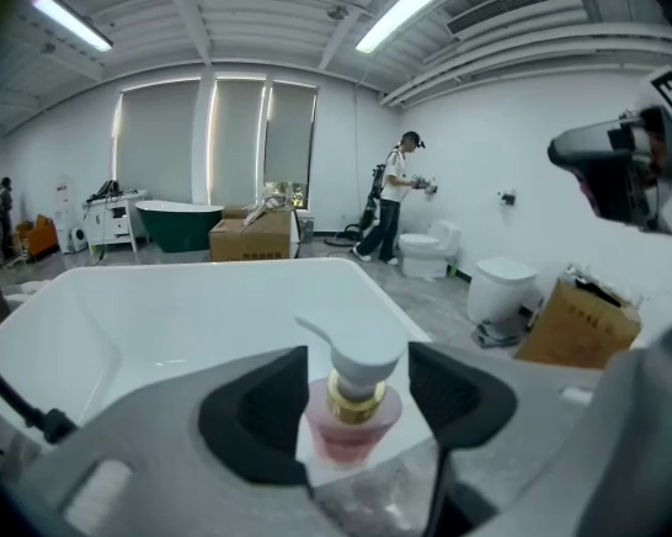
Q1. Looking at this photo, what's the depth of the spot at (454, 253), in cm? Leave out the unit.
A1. 186.0

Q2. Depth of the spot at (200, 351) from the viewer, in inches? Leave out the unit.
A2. 14.9

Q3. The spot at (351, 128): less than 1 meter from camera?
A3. no

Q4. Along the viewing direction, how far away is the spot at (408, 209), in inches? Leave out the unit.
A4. 111.1

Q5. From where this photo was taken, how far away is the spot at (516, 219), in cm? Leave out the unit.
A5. 130.8

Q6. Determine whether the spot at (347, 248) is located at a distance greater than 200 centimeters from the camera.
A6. yes

